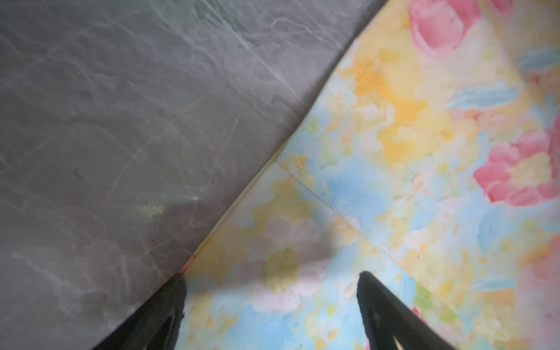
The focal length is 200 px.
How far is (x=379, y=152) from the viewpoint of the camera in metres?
0.100

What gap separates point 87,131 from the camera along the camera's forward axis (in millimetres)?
82

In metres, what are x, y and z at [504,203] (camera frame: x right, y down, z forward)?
(0.137, 0.018, 0.116)

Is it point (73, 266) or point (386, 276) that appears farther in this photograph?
point (386, 276)

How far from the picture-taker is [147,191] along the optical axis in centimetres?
8.9

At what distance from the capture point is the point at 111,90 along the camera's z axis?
8.1 centimetres

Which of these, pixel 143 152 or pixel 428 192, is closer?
pixel 143 152

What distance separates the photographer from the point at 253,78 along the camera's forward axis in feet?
0.297

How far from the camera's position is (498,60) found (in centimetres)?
9.9

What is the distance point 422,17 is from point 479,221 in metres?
0.111

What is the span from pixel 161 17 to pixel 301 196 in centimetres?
9.7

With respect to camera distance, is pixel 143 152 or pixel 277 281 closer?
pixel 143 152

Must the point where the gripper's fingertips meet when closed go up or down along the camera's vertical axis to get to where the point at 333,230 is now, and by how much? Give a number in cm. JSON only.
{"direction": "up", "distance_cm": 2.1}

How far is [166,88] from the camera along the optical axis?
8.5cm

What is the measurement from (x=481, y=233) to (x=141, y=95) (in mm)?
195

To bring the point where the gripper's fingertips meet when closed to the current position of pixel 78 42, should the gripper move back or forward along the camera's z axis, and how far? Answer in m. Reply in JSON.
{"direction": "back", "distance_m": 0.017}

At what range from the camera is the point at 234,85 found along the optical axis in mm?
90

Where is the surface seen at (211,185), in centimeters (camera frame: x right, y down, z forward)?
(-3.0, 0.6, 9.4)

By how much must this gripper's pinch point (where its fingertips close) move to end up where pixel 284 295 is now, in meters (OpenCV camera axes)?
(0.007, 0.014, 0.015)

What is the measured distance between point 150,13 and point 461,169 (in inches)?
6.57

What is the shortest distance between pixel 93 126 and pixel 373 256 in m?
0.151

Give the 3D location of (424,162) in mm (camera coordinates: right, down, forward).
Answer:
(80, -5, 104)

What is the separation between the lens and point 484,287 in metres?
0.124

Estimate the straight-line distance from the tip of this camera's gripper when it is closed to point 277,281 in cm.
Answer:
1.5
